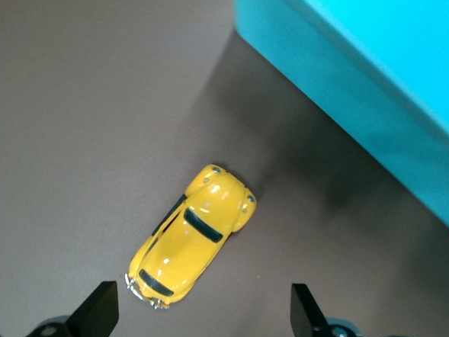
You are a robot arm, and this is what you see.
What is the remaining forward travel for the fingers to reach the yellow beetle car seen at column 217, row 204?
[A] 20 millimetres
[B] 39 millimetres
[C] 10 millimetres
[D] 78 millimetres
B

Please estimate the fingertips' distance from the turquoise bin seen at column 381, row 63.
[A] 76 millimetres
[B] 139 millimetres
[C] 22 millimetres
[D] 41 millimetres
B

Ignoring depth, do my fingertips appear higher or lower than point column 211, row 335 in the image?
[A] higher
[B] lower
A

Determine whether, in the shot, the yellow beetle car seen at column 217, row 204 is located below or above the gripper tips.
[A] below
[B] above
B

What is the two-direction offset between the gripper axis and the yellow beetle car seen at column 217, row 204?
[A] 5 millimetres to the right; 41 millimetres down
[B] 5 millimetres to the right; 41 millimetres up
B

